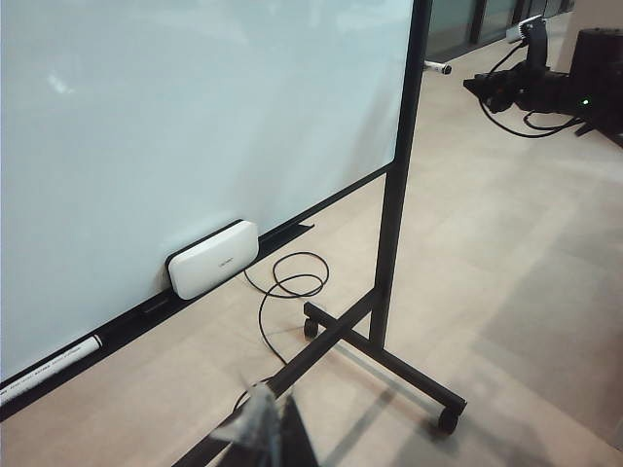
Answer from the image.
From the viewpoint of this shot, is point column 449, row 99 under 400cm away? yes
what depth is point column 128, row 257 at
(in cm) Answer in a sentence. In camera coordinates, point column 128, row 257 has a depth of 49.6cm.
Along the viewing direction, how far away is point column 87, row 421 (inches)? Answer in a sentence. The estimated depth of point column 87, row 421 from the camera is 46.0in.
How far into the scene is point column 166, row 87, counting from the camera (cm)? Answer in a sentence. Relative to the camera, point column 166, row 87 sits at a depth of 45.1cm.
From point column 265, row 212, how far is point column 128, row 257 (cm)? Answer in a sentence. The direct distance between point column 265, row 212 and point column 128, row 257 works out to 20.6cm.
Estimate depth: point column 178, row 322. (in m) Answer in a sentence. The z-distance from the camera to point column 178, row 322 is 1.457m.
